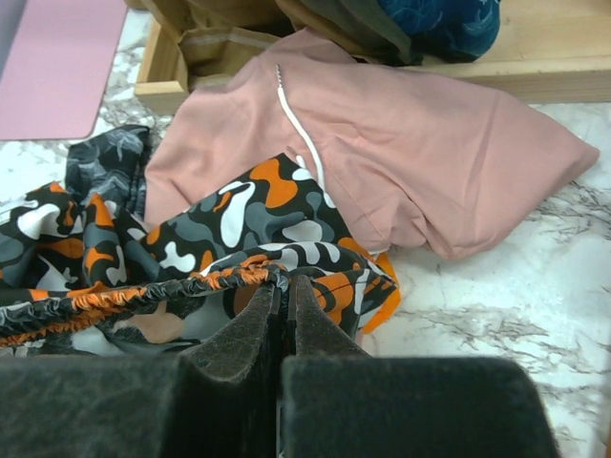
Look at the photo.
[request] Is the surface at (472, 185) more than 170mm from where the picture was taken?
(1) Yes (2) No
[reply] 1
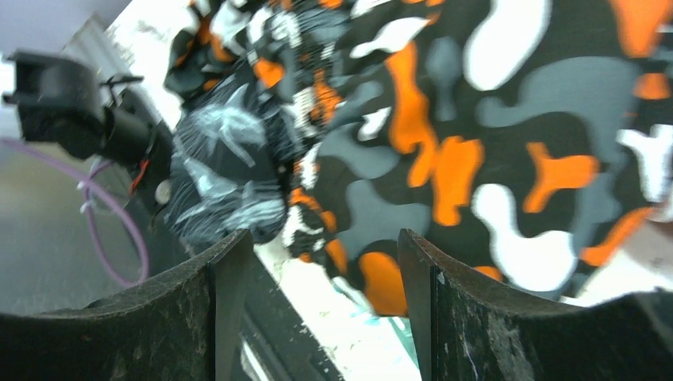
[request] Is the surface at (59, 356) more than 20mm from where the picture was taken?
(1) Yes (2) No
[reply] 1
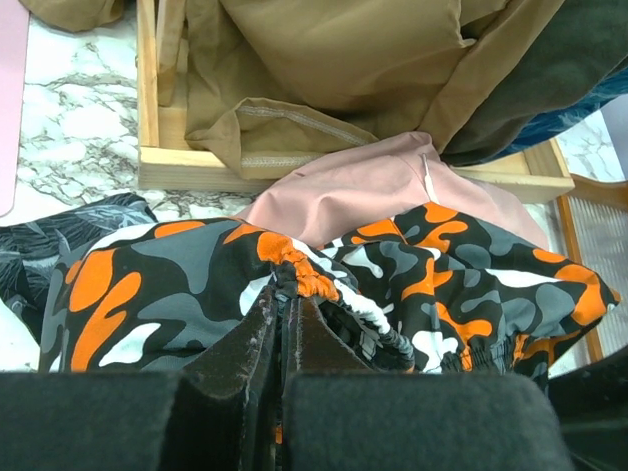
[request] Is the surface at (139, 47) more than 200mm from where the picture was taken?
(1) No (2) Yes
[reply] 2
